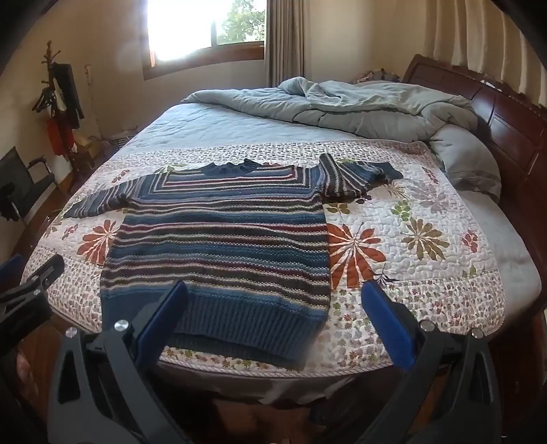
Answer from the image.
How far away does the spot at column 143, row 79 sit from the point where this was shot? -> around 156.3 centimetres
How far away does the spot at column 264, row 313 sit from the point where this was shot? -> around 31.6 centimetres
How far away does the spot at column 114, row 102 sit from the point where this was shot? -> around 166.5 centimetres
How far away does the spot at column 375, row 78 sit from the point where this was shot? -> around 140.6 centimetres
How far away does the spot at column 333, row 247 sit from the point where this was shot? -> around 41.3 centimetres
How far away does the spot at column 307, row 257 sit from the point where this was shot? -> around 39.2 centimetres
